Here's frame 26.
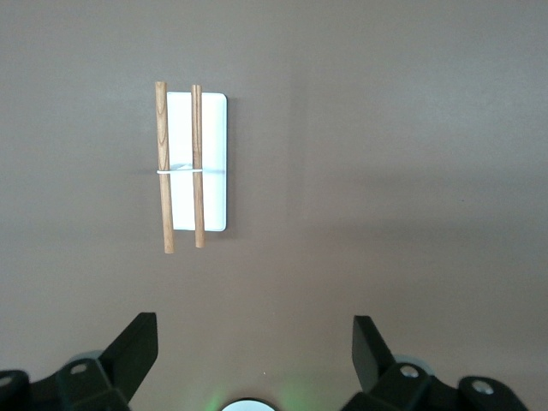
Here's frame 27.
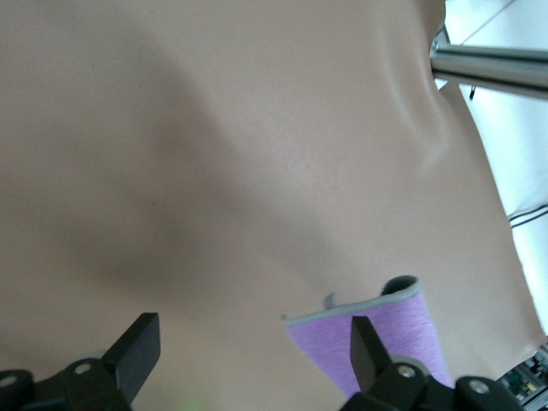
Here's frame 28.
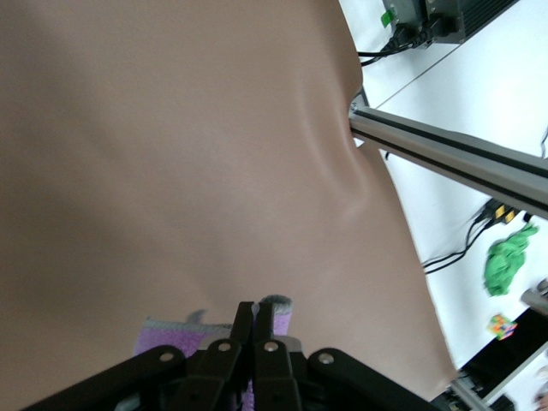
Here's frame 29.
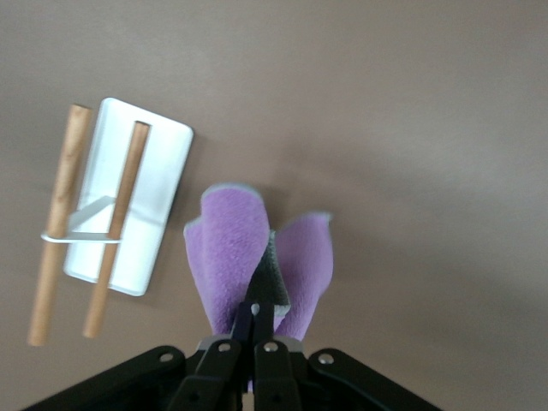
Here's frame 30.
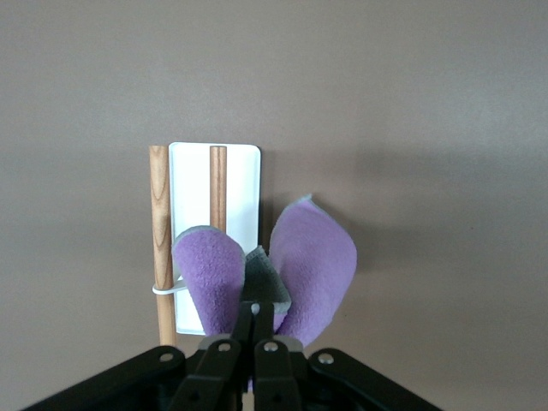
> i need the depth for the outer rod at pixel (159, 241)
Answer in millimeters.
267 mm
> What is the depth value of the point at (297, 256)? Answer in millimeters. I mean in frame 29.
223 mm
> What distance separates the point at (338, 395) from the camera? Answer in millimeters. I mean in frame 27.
864 mm
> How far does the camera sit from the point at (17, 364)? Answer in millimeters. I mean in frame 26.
683 mm
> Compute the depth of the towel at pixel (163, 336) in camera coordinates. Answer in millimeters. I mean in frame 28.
162 mm
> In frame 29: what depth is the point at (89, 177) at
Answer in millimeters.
406 mm
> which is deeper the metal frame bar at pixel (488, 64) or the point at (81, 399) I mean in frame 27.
The metal frame bar at pixel (488, 64)
